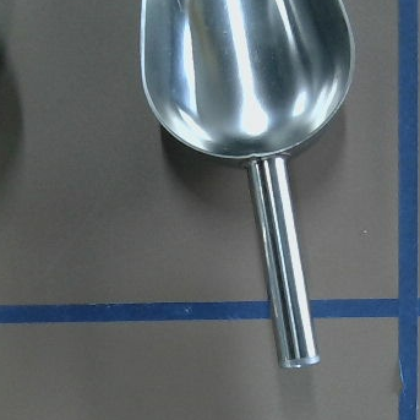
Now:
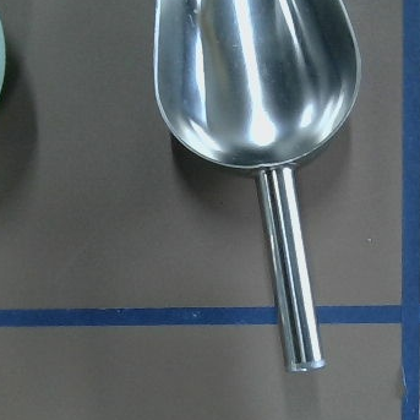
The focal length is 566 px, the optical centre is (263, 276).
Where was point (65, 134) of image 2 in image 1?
[51, 124]
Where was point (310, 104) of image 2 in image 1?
[303, 92]
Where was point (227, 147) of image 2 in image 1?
[217, 137]
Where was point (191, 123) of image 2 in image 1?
[180, 112]
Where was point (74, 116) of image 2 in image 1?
[60, 107]
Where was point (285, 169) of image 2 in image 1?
[278, 159]
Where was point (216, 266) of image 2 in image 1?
[208, 260]
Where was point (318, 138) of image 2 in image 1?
[312, 127]
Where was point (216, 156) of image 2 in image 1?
[206, 146]
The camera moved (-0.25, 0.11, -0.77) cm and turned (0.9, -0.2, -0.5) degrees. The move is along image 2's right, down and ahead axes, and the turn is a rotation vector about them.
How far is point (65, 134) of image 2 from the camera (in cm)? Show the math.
Match in image 1: (51, 124)
Lens distortion: small
Without the rotation = (51, 124) rotated by (-0.9, 0.2, 0.5) degrees = (55, 132)
Disparity in x = 55 - 65 = -10 px
Pixels from centre = 55 - 263 = -208 px
Depth = (focal length * move right - pixels from centre * move ahead) / disparity = (566 * (-0.25) - (-208) * (-0.77)) / (-10) = (-141.5 - 160.16) / (-10) = -301.66 / (-10) = 30.2 cm
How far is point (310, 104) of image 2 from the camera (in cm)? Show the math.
Match in image 1: (303, 92)
Lens distortion: small
Without the rotation = (303, 92) rotated by (-0.9, 0.2, 0.5) degrees = (306, 102)
Disparity in x = 306 - 310 = -4 px, too small to triangulate
Estimated depth ≈ 27.5 cm
